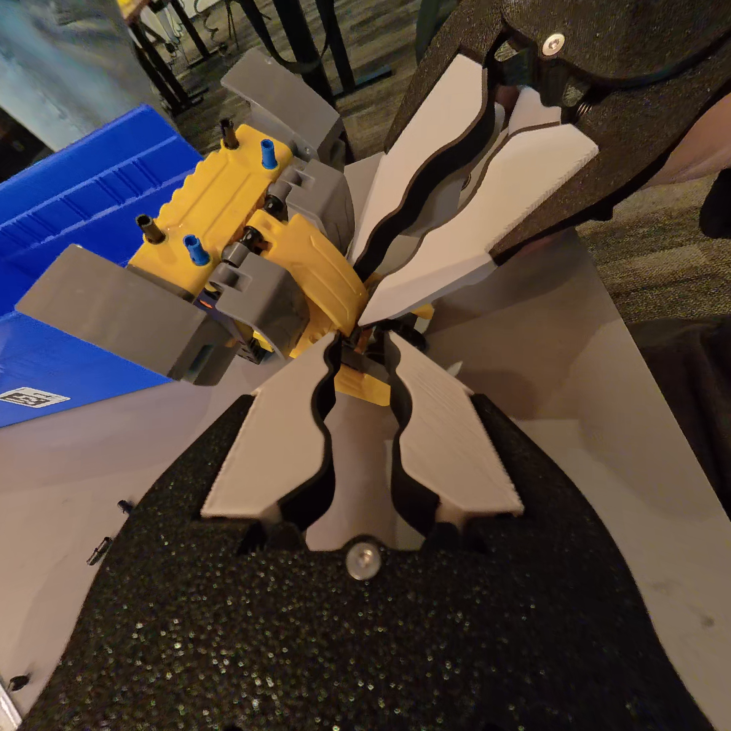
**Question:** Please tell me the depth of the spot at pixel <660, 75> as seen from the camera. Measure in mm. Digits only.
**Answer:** 84

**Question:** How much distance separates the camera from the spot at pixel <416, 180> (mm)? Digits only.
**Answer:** 124

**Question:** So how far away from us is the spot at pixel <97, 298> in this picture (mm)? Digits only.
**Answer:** 89

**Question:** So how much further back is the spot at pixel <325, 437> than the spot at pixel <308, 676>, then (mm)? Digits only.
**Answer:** 41

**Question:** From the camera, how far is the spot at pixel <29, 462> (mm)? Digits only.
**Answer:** 257

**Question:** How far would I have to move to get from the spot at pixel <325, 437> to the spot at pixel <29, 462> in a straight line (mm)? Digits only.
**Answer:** 328

